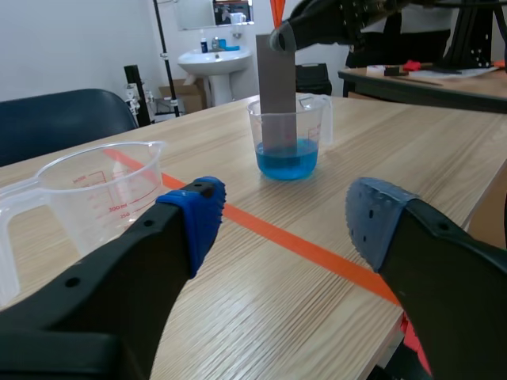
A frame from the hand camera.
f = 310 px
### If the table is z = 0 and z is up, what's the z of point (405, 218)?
About 4.3 in

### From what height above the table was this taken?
About 6.6 in

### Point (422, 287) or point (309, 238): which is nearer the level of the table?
Point (309, 238)

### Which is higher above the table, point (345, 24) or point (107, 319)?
Point (345, 24)

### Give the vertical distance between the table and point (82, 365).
About 4.9 in

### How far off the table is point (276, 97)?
About 4.0 in

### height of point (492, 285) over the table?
About 4.5 in

